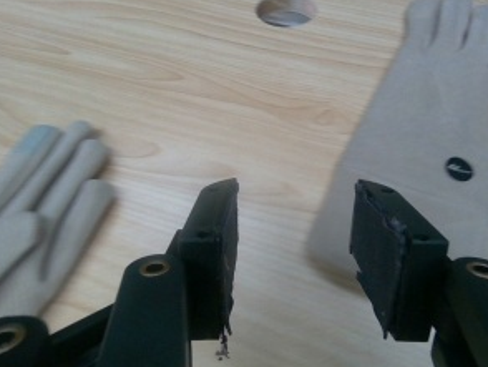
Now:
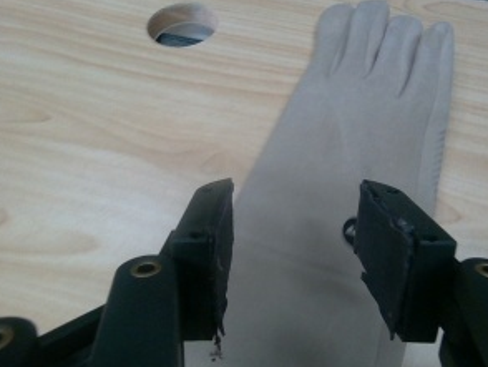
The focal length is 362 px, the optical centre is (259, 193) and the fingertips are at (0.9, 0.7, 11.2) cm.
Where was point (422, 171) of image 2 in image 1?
out of view
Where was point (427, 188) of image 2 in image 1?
out of view
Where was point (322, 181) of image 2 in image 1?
[425, 130]
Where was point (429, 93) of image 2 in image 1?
out of view
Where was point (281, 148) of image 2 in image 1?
[386, 104]
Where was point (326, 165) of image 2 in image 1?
[426, 118]
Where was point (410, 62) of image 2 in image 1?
out of view
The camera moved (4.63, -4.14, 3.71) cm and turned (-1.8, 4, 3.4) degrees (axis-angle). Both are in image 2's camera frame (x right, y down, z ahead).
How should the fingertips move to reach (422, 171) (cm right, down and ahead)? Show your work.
Match in image 1: out of view, so can't triangulate
Depth ≈ 17.4 cm
Right of the camera = (x - centre x) × depth / focal length = (422 - 259) × 17.4 / 362 = 7.8 cm
Down from the camera = (y - centre y) × depth / focal length = (171 - 193) × 17.4 / 362 = -1.1 cm
Offset = (right, down, depth) - fingertips = (7.8, -1.1, 17.4) - (0.9, 0.7, 11.2) = (6.9, -1.8, 6.2) cm
If I closed now, would that point be between the fingertips? no
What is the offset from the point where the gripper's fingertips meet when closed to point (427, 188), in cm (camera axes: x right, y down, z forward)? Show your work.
Match in image 1: out of view, so can't triangulate
Depth ≈ 17.2 cm
Right of the camera = (x - centre x) × depth / focal length = (427 - 259) × 17.2 / 362 = 8.0 cm
Down from the camera = (y - centre y) × depth / focal length = (188 - 193) × 17.2 / 362 = -0.2 cm
Offset = (right, down, depth) - fingertips = (8.0, -0.2, 17.2) - (0.9, 0.7, 11.2) = (7.1, -0.9, 6.0) cm
If I closed now, would that point be between the fingertips? no
